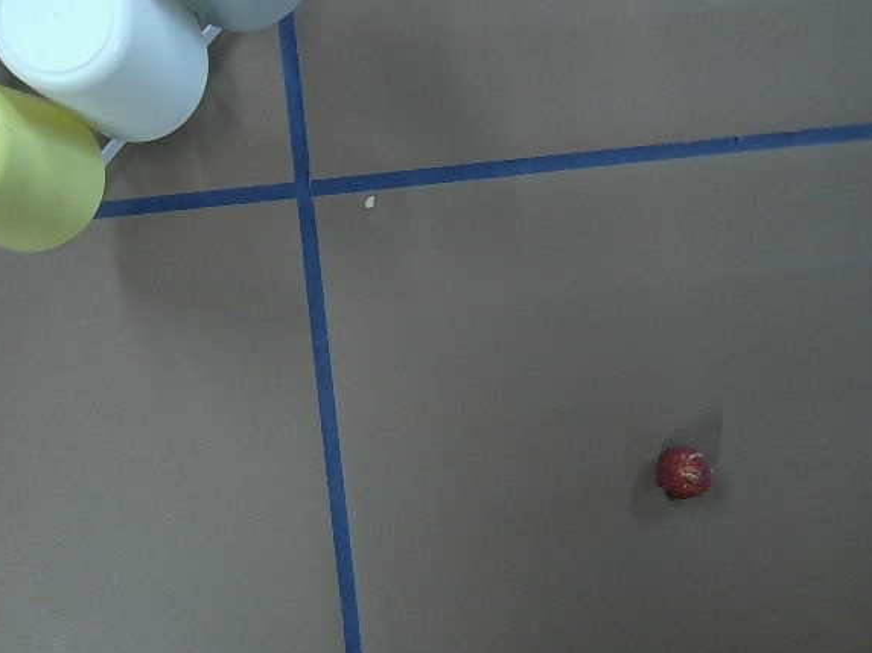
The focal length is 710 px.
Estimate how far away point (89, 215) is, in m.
0.34
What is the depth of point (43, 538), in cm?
42.9
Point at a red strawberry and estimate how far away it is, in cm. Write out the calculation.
Location: (684, 472)
Endpoints: (684, 446), (684, 498)
Apparent span = 498 - 446 = 52 px
Real span: about 2.9 cm
Distance = focal length * real span / apparent span = 710 * 2.9 / 52 = 39.6 cm
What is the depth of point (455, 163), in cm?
42.7
